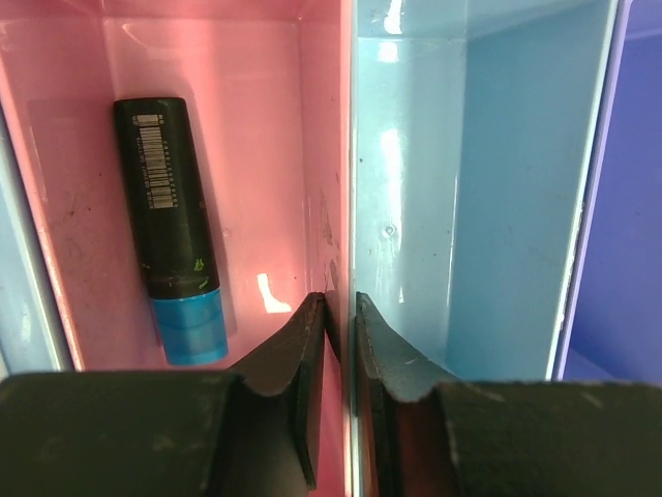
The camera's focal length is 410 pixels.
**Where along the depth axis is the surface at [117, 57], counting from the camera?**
Estimated at 0.144 m.

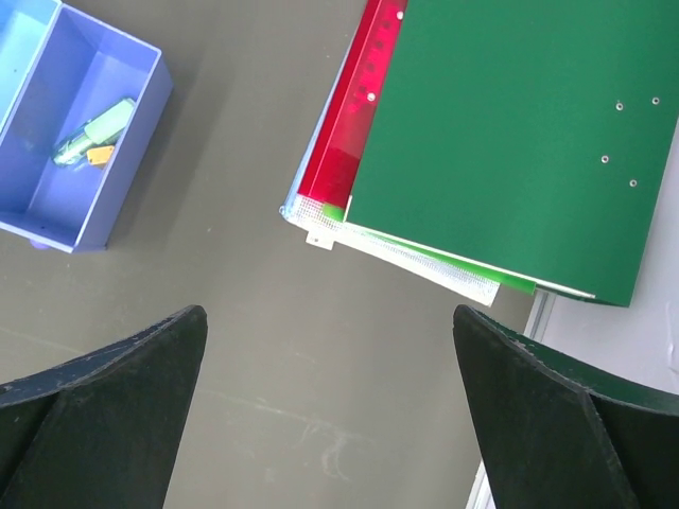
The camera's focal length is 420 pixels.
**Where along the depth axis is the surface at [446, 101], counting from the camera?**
Estimated at 0.396 m.

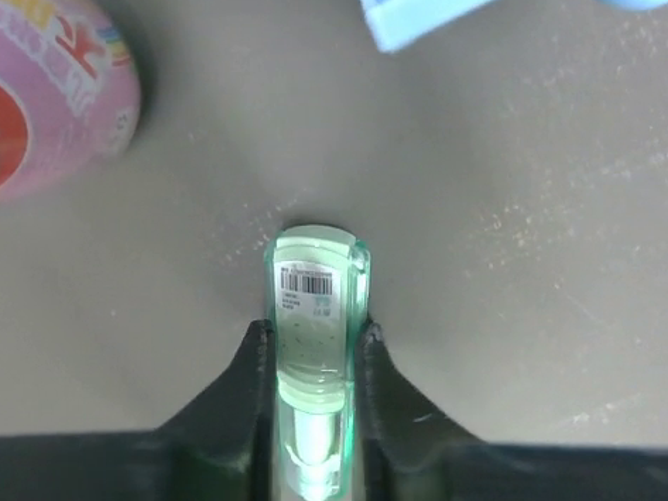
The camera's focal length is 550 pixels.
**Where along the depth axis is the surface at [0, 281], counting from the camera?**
Estimated at 0.159 m.

